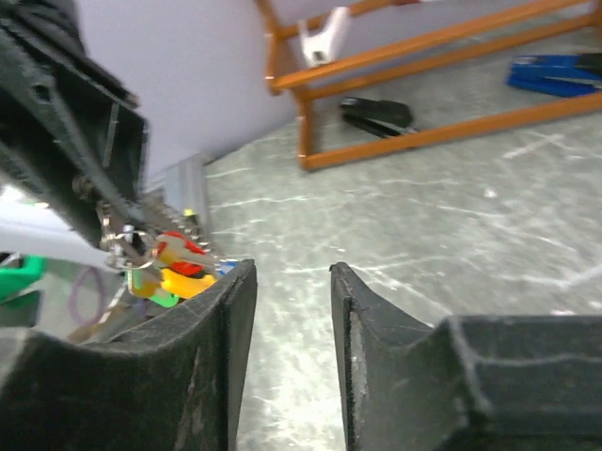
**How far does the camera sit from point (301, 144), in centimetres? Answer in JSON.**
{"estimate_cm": 64.2}

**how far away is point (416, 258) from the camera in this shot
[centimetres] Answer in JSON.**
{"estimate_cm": 50.5}

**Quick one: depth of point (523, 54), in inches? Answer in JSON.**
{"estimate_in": 23.9}

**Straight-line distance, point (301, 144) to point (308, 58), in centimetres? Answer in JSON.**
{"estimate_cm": 15.7}

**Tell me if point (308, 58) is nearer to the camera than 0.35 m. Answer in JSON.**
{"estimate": false}

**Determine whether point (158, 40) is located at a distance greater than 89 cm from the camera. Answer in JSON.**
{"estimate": false}

